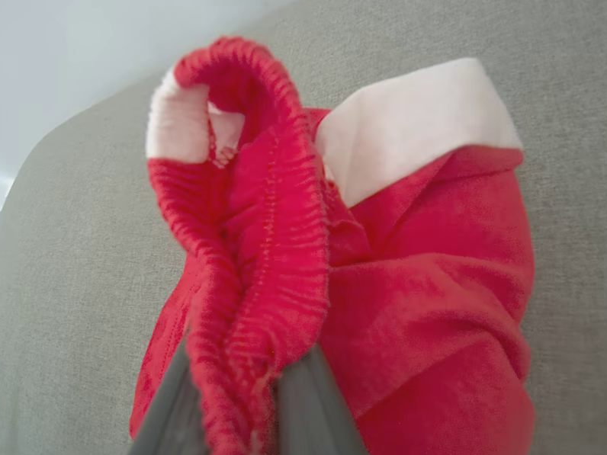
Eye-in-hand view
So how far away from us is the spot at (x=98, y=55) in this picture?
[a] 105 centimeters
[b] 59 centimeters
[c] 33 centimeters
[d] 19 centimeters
b
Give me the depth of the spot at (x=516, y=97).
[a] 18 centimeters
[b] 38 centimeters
a
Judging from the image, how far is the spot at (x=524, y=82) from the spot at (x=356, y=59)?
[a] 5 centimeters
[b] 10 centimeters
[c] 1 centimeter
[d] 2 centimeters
b
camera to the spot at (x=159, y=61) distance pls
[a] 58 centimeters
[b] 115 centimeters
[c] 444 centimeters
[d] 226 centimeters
a
